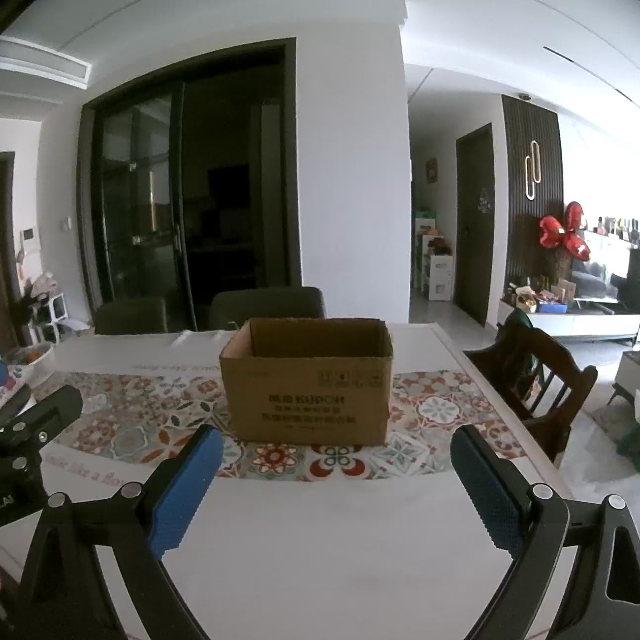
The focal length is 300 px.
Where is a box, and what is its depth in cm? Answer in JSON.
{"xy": [306, 381], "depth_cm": 39.1}
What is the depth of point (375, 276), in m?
1.63
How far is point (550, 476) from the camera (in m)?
0.33
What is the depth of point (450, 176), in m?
3.29
